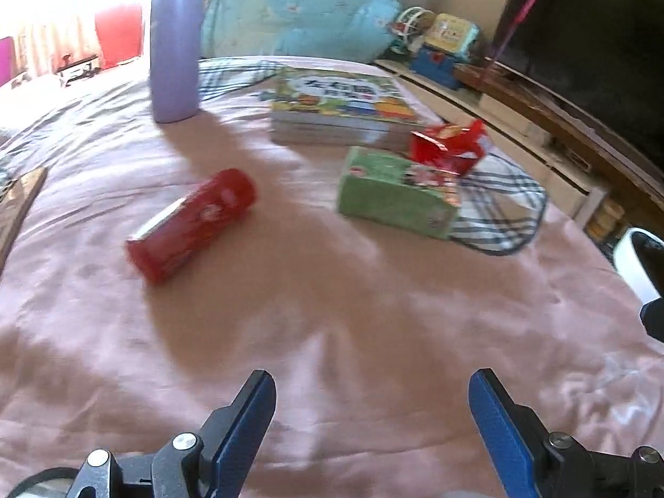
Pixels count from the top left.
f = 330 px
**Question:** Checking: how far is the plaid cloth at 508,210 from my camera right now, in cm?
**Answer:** Approx. 28.6 cm.

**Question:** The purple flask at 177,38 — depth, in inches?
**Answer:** Approx. 8.6 in.

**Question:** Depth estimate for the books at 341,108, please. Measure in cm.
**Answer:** Approx. 30.0 cm.

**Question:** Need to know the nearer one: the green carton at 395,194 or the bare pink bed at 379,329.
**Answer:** The bare pink bed.

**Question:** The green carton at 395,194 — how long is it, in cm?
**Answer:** Approx. 8.2 cm.

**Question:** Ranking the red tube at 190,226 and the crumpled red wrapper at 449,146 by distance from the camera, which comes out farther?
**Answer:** The crumpled red wrapper.

